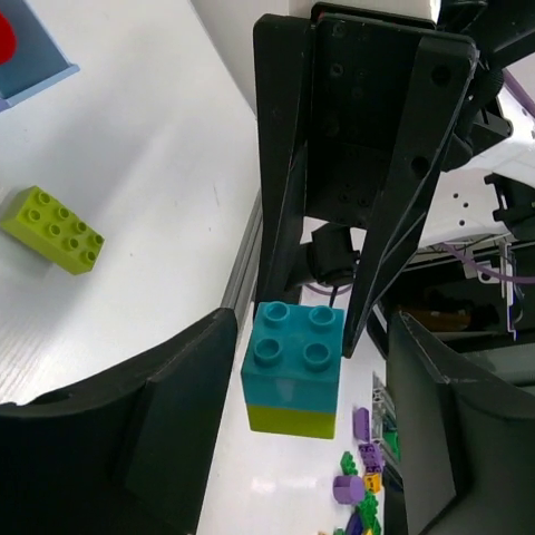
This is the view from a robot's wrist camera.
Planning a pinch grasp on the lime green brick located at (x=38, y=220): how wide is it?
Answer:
1.4 inches.
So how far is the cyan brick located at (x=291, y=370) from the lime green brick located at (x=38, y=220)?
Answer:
9.8 inches.
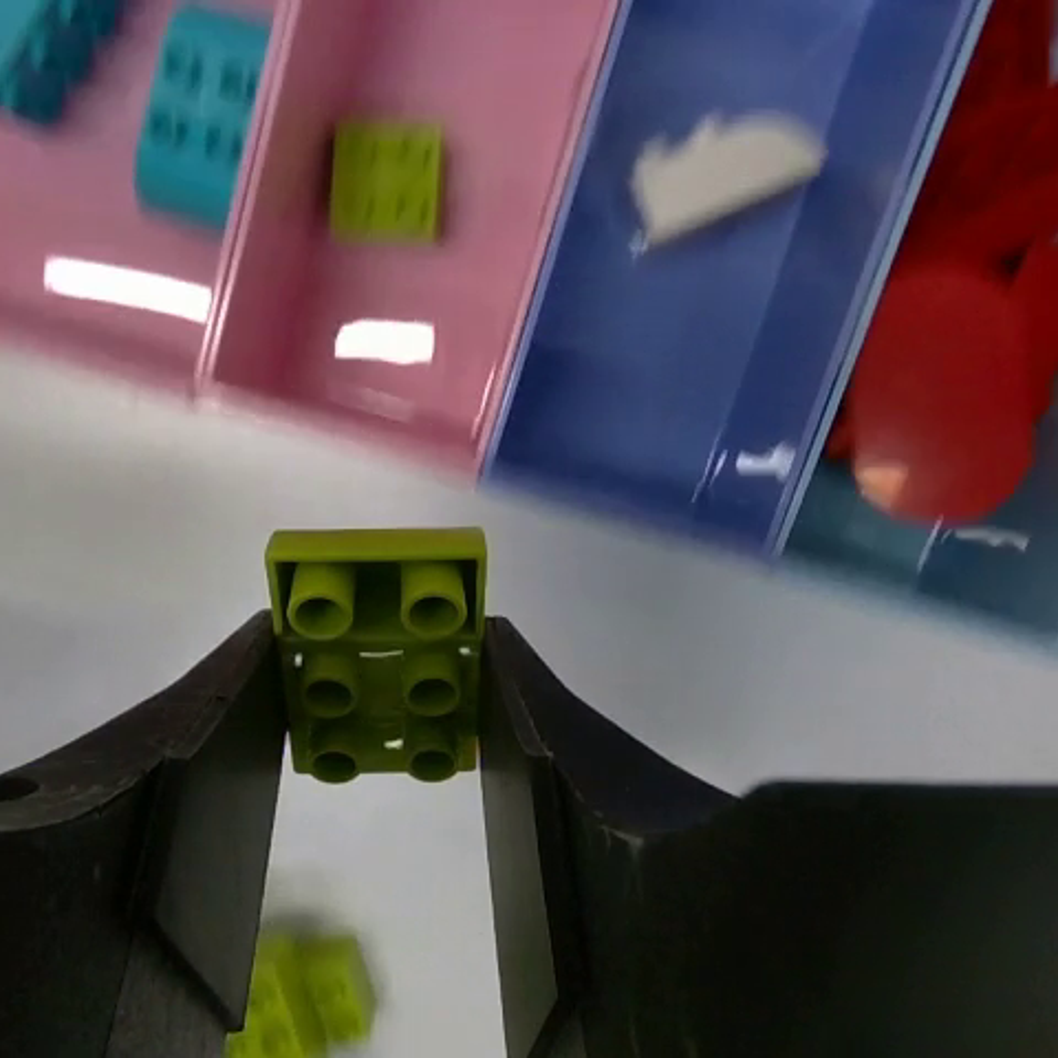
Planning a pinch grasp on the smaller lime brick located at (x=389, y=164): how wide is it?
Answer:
1.3 inches.
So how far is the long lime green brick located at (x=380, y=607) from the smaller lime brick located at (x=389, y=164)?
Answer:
6.7 inches.
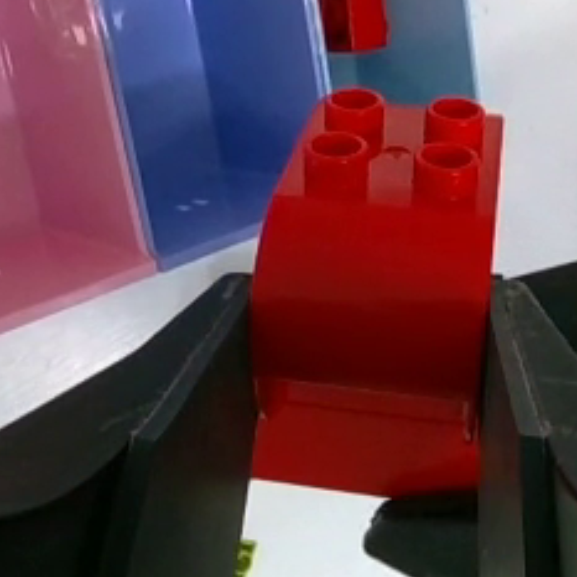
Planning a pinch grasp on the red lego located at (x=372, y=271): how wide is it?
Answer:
1.2 inches.
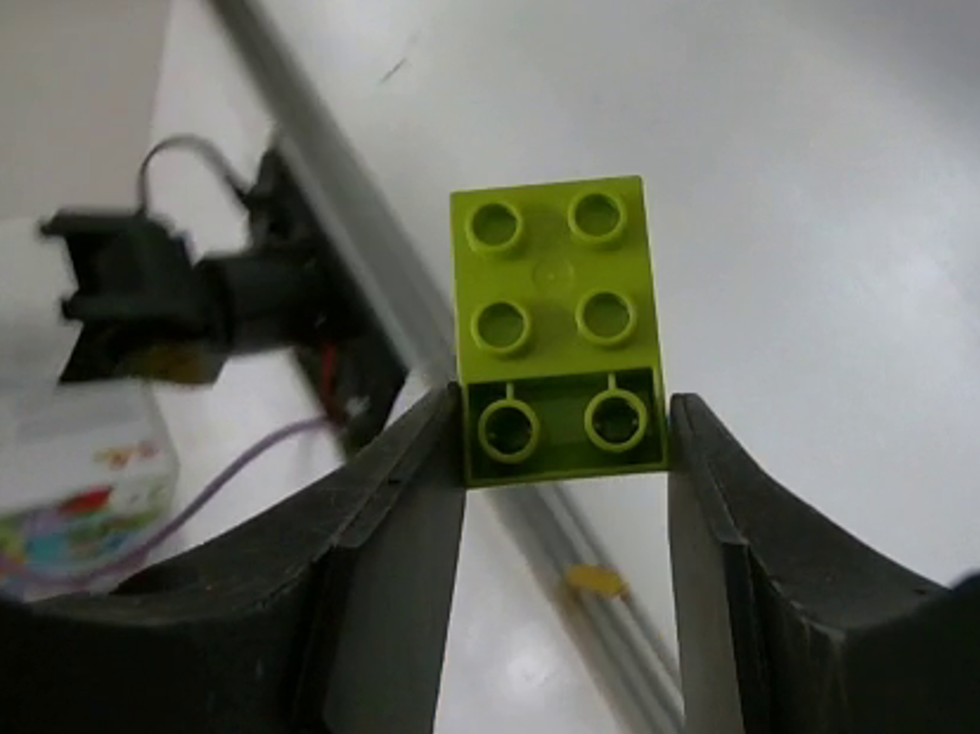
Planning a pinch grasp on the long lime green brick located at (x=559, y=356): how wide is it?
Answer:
1.2 inches.
